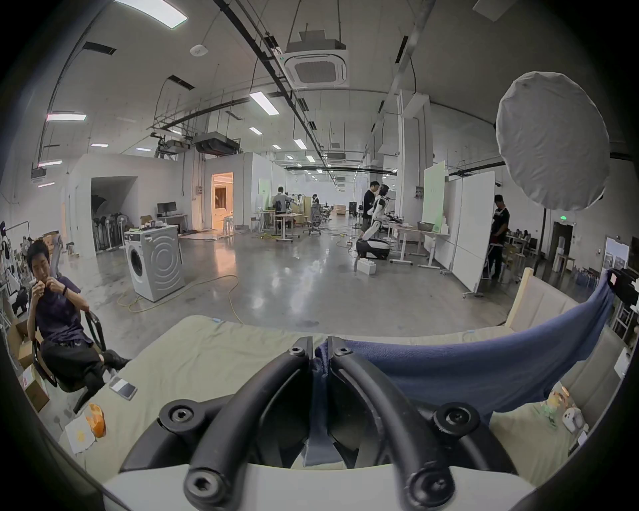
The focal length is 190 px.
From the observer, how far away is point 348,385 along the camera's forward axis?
68mm

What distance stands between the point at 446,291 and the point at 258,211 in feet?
20.29

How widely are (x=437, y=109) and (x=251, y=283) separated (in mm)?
7796

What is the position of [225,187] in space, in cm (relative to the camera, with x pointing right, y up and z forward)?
(-362.2, 263.5, 644.6)

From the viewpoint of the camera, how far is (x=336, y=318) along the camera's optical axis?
1830 mm

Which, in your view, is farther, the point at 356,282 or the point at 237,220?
the point at 237,220

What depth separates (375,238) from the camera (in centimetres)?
398.1

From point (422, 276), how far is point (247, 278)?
2.87m

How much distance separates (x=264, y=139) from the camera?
6504 mm

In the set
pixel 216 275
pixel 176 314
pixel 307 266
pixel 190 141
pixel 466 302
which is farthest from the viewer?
pixel 190 141

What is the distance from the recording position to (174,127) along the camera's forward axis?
431.3 centimetres

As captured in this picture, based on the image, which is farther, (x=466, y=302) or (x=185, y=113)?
(x=185, y=113)

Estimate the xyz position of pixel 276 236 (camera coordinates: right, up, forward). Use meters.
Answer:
(-1.303, 0.598, 5.537)

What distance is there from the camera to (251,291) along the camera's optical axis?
231.3 cm

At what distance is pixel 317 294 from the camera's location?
7.654 feet

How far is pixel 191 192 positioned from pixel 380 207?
6379mm

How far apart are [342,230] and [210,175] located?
550.7cm

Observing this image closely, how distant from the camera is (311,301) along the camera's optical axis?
2.16m

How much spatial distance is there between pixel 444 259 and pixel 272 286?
326.4 centimetres

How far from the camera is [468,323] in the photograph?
1.58 meters

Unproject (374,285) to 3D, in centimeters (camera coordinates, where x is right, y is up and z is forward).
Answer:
(79.1, -42.5, 263.0)

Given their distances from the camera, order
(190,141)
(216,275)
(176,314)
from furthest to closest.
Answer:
(190,141) > (216,275) > (176,314)

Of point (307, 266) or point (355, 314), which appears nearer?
point (355, 314)
